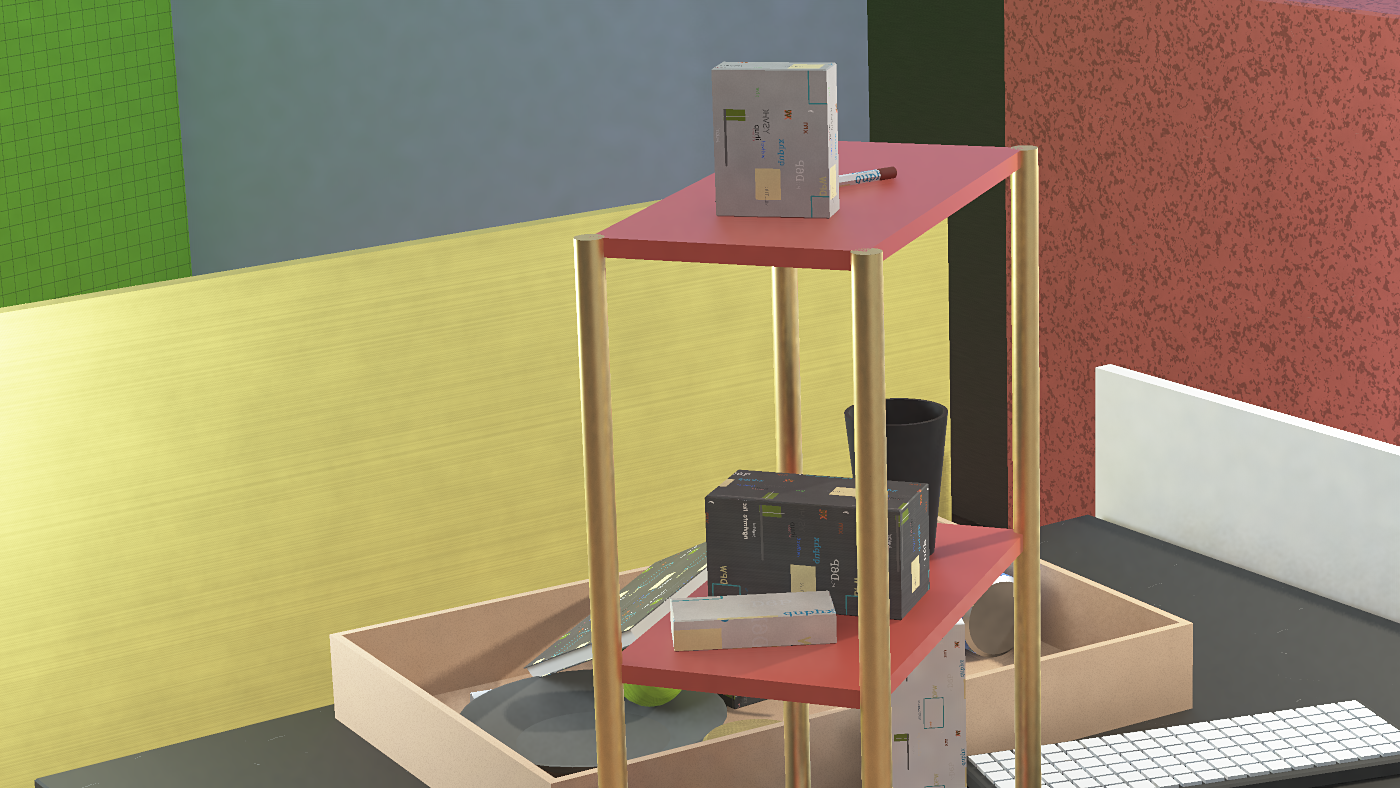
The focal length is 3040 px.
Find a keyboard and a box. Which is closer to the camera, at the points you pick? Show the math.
Keyboard: pixel (1219, 753), depth ≈ 239.0 cm
Box: pixel (775, 139), depth ≈ 182.4 cm
Depths: 182.4 < 239.0
Answer: box
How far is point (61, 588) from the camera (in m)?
2.708
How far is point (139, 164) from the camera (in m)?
6.579
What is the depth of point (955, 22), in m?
4.864
